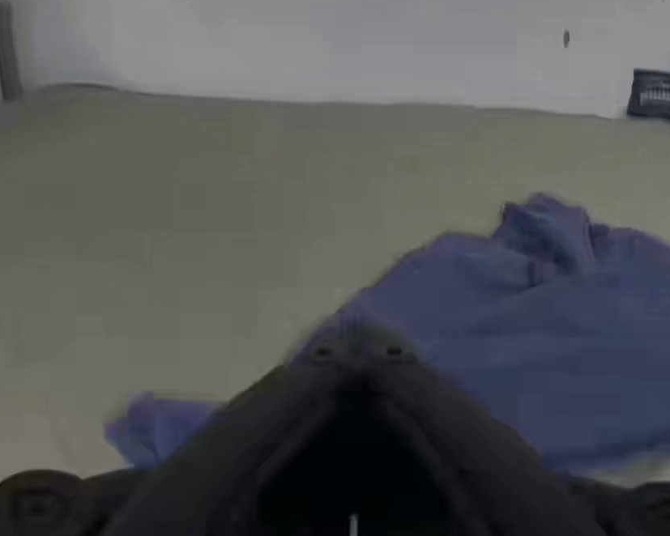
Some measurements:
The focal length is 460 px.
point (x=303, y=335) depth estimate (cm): 41.4
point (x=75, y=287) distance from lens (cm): 44.4
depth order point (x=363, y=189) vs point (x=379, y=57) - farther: point (x=379, y=57)
